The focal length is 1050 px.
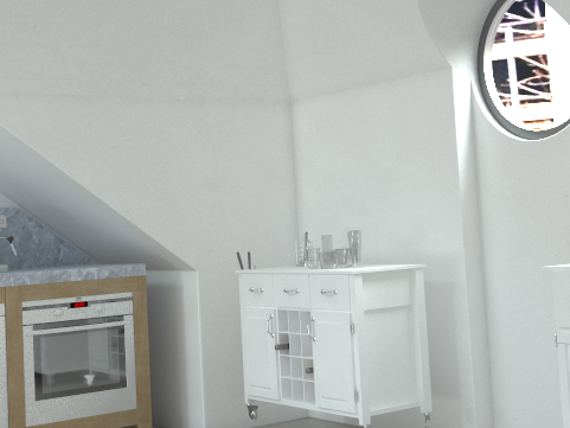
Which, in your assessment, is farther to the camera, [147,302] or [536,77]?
[536,77]

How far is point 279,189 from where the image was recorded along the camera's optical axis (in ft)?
20.5

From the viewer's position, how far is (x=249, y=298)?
5.60 meters

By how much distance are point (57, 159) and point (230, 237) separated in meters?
1.13

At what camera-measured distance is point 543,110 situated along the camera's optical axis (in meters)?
41.0

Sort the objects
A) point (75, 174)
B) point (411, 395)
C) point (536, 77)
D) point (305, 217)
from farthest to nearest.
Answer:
point (536, 77) > point (305, 217) > point (75, 174) > point (411, 395)

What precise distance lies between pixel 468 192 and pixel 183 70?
170cm

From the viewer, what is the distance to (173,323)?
6.14m

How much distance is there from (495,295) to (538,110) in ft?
122

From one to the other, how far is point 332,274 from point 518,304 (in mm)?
918

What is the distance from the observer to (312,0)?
17.6 feet

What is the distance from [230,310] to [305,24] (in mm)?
1673

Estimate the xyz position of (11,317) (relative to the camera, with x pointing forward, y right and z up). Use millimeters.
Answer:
(5444, -1397, -522)

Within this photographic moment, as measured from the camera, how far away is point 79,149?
5.53 meters

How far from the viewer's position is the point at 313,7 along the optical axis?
542 centimetres

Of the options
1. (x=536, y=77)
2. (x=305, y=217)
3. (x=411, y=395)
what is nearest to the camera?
(x=411, y=395)

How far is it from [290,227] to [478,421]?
1698mm

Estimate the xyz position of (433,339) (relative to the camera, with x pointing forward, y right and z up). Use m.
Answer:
(5.41, 0.76, -0.64)

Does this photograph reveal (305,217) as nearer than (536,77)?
Yes

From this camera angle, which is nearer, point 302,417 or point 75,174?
point 75,174

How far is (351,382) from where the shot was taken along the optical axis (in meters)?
4.91

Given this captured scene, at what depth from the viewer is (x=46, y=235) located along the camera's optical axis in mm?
6546

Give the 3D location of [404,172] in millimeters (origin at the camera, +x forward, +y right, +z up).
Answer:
(5534, 632, 220)
